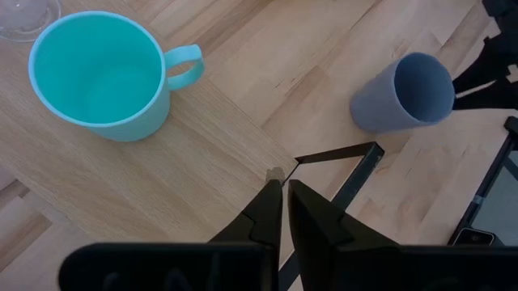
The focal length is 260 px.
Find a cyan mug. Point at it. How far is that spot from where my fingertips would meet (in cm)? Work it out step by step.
Where the fingertips would meet: at (285, 194), depth ≈ 11.0 cm
Cyan mug: at (101, 73), depth ≈ 24.9 cm
Ahead = object depth − fingertip depth = 24.9 − 11.0 = 13.9 cm
Right of the fingertips ≈ -16.3 cm
Down from the fingertips ≈ -9.0 cm
Total distance = √(ahead² + right² + down²) = √(13.9² + (-16.3)² + (-9.0)²) = 23.2 cm
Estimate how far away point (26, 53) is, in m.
0.254
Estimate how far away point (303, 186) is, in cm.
9.7
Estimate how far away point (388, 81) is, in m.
0.303
